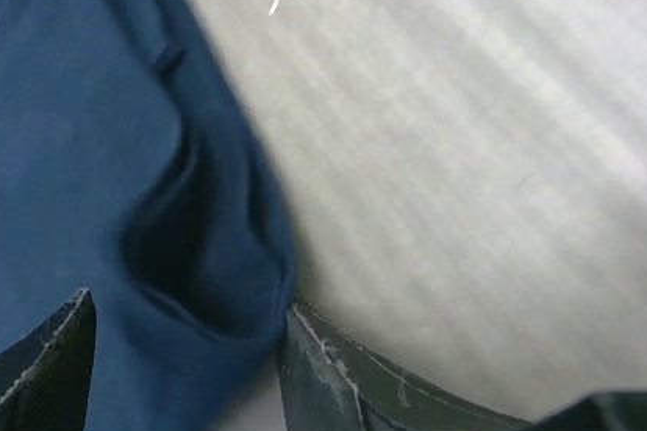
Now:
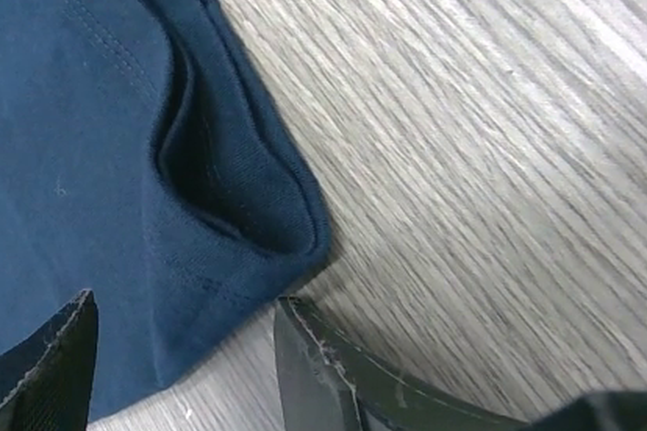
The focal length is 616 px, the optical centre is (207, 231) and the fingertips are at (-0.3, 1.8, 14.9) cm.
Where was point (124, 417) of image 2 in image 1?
out of view
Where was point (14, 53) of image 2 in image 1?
[29, 134]
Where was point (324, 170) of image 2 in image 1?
[330, 262]
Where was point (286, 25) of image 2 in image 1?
[310, 125]
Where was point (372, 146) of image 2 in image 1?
[387, 243]
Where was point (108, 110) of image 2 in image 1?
[122, 194]
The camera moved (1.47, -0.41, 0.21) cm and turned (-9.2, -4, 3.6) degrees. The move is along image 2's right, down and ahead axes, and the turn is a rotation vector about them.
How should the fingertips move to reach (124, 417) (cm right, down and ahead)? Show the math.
In image 1: out of view, so can't triangulate
Depth ≈ 21.3 cm
Right of the camera = (x − centre x) × depth / focal length = (124 − 207) × 21.3 / 616 = -2.9 cm
Down from the camera = (y − centre y) × depth / focal length = (417 − 231) × 21.3 / 616 = 6.4 cm
Offset = (right, down, depth) − fingertips = (-2.9, 6.4, 21.3) − (-0.3, 1.8, 14.9) = (-2.6, 4.6, 6.4) cm
Between the fingers? no
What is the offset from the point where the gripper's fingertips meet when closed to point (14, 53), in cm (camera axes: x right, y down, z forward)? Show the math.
In image 1: (29, 134)
Lens distortion: small
With the camera's turn undone = (29, 134) rotated by (9.2, 4, -3.6) degrees = (60, 42)
Parallax in x = 60 − 14 = 46 px
Pixels from centre = 60 − 207 = -147 px
Depth = (focal length × move right − pixels from centre × move ahead) / parallax = (616 × 1.47 − (-147) × 0.21) / 46 = (905.52 − (-30.87)) / 46 = 936.39 / 46 = 20.4 cm
Right of the camera = (x − centre x) × depth / focal length = (14 − 207) × 20.4 / 616 = -6.4 cm
Down from the camera = (y − centre y) × depth / focal length = (53 − 231) × 20.4 / 616 = -5.9 cm
Offset = (right, down, depth) − fingertips = (-6.4, -5.9, 20.4) − (-0.3, 1.8, 14.9) = (-6.1, -7.7, 5.5) cm
Between the fingers? no
